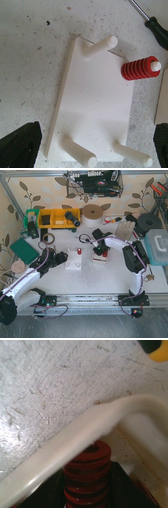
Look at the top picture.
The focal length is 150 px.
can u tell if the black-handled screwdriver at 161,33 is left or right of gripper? Right.
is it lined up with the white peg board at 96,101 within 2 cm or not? No.
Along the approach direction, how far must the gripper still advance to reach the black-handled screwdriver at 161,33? 24.7 cm.
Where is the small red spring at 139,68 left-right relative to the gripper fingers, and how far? Right 5.6 cm.
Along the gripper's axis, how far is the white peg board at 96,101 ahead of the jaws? 10.0 cm.
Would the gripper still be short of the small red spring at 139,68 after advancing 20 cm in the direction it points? No.
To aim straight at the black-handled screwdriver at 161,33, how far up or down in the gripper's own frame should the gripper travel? Up 2.8 cm.
